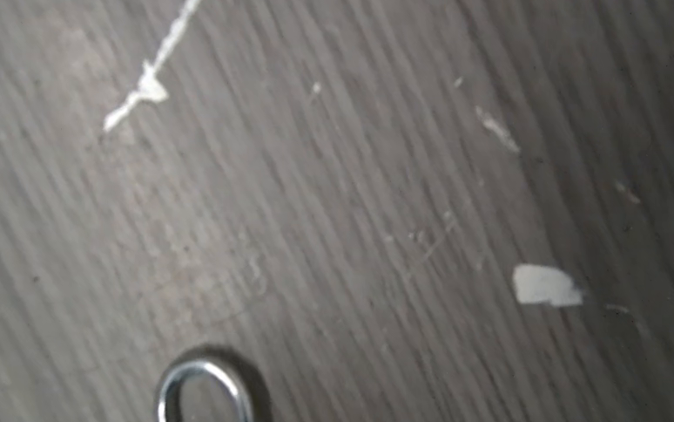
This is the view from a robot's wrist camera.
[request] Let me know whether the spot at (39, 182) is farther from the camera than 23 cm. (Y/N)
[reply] N
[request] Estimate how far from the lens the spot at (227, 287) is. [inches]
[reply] 3.8 in
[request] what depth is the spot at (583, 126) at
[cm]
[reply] 9.0 cm
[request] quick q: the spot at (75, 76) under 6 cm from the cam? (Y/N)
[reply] N
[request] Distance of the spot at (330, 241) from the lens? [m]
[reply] 0.094 m
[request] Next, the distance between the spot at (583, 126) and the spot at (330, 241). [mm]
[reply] 43 mm
